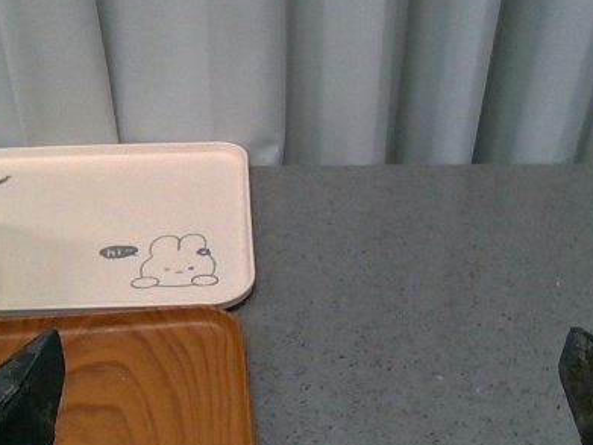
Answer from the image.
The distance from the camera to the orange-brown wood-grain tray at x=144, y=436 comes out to 34.7 centimetres.
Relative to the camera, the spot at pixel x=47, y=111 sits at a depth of 59.9 centimetres.
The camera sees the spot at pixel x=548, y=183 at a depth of 62.5 centimetres.
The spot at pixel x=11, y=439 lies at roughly 7.9 centimetres from the camera.
